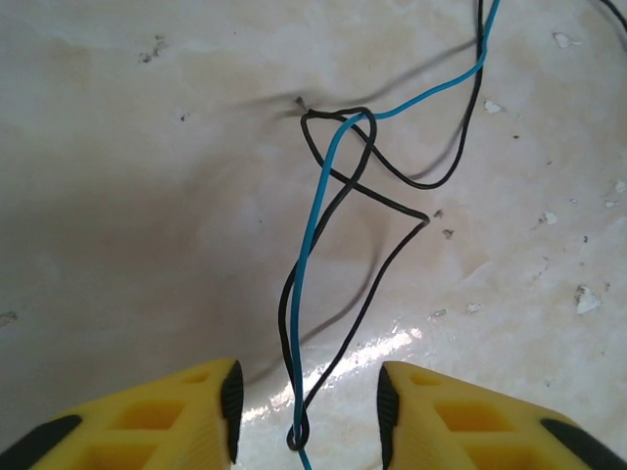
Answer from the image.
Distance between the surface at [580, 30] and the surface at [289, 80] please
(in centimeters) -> The surface at [580, 30] and the surface at [289, 80] sit about 14.1 centimeters from each other.
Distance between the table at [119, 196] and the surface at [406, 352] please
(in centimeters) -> The table at [119, 196] and the surface at [406, 352] sit about 10.9 centimeters from each other.
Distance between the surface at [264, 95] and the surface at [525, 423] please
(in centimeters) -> The surface at [264, 95] and the surface at [525, 423] sit about 10.9 centimeters from each other.
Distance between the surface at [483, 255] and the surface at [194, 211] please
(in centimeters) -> The surface at [483, 255] and the surface at [194, 211] sit about 11.1 centimeters from each other.
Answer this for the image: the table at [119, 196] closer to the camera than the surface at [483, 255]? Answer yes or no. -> yes
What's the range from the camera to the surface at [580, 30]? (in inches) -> From the viewpoint of this photo, the surface at [580, 30] is 6.7 inches away.
